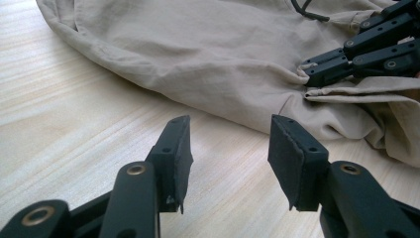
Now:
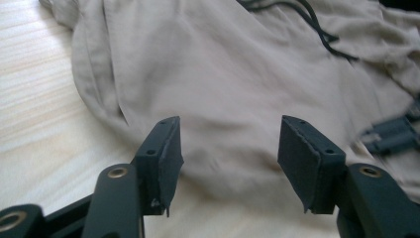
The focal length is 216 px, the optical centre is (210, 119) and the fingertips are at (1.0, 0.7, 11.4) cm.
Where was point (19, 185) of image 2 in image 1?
[10, 161]
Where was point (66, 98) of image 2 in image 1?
[56, 77]
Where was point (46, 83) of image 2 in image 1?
[34, 63]
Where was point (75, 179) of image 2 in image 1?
[69, 155]
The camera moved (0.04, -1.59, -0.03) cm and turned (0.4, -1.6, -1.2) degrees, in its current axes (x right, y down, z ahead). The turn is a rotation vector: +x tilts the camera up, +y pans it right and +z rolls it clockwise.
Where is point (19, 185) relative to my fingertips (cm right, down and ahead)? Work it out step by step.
Match in image 1: (10, 161)
Lens distortion: small
Corrected for the turn = (10, 161) rotated by (-0.4, 1.6, 1.2) degrees = (20, 157)
Shift in y = 157 - 185 = -28 px
Pixels from centre = 157 - 119 = 38 px
Depth = (focal length · move down - pixels from centre · move ahead) / shift = (216 · (-1.59) - 38 · (-0.03)) / (-28) = (-343.44 - (-1.14)) / (-28) = -342.3 / (-28) = 12.2 cm
Right of the camera = (x - centre x) · depth / focal length = (19 - 210) · 12.2 / 216 = -10.8 cm
Down from the camera = (y - centre y) · depth / focal length = (185 - 119) · 12.2 / 216 = 3.7 cm
Offset = (right, down, depth) - fingertips = (-10.8, 3.7, 12.2) - (1.0, 0.7, 11.4) = (-11.8, 3.0, 0.8) cm
Would the fingertips close on that exact spot? no
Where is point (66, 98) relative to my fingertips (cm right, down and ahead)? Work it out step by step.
Match in image 1: (56, 77)
Lens distortion: small
Corrected for the turn = (56, 77) rotated by (-0.4, 1.6, 1.2) degrees = (66, 76)
Shift in y = 76 - 98 = -22 px
Pixels from centre = 76 - 119 = -43 px
Depth = (focal length · move down - pixels from centre · move ahead) / shift = (216 · (-1.59) - (-43) · (-0.03)) / (-22) = (-343.44 - 1.29) / (-22) = -344.73 / (-22) = 15.7 cm
Right of the camera = (x - centre x) · depth / focal length = (66 - 210) · 15.7 / 216 = -10.5 cm
Down from the camera = (y - centre y) · depth / focal length = (98 - 119) · 15.7 / 216 = -1.5 cm
Offset = (right, down, depth) - fingertips = (-10.5, -1.5, 15.7) - (1.0, 0.7, 11.4) = (-11.5, -2.2, 4.3) cm
Would the fingertips close on that exact spot? no
